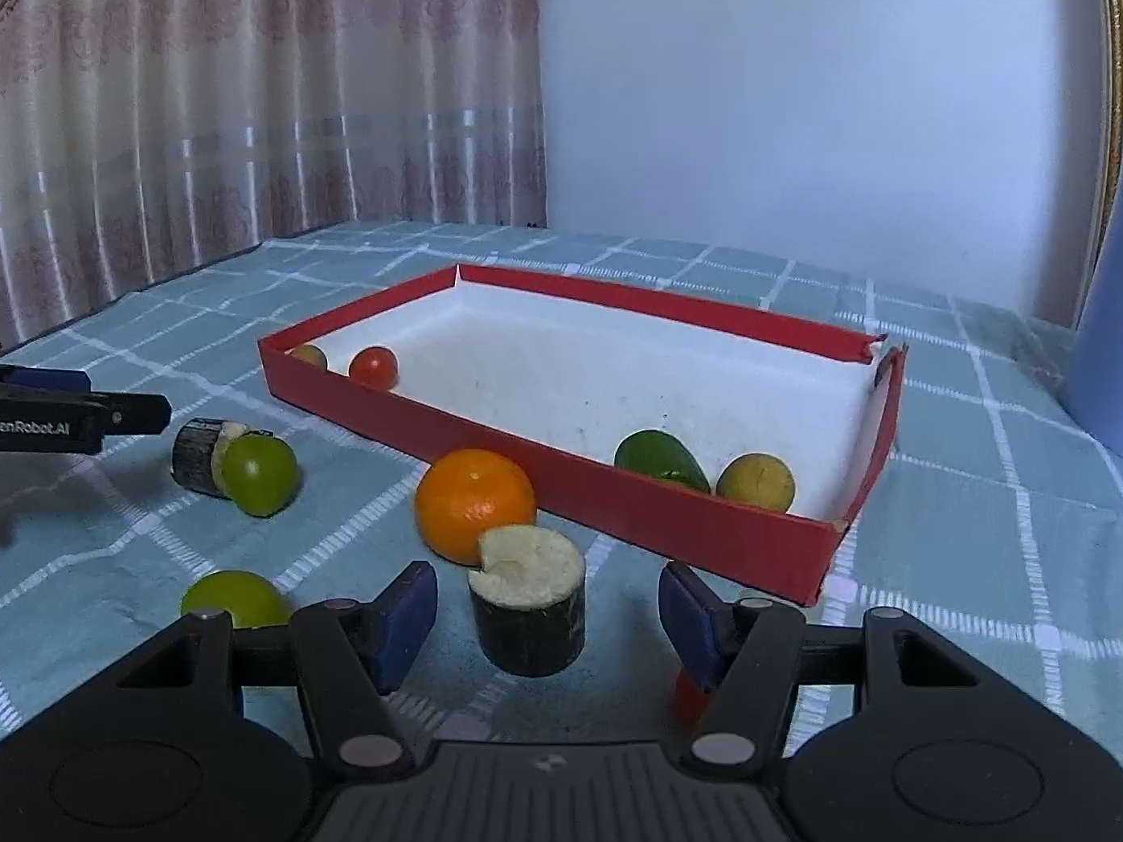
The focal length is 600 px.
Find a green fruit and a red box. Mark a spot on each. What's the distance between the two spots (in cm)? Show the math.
Green fruit: at (660, 459), depth ~ 21.3 cm
Red box: at (555, 462), depth ~ 21.5 cm
Difference across the image ~ 3.7 cm
Depth difference = 21.5 - 21.3 = 0.2 cm
Distance = sqrt(difference across the image**2 + depth difference**2) = sqrt(3.7**2 + 0.2**2) = 3.7 cm
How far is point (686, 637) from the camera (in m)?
0.104
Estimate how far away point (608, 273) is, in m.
0.527
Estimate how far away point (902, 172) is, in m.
0.830
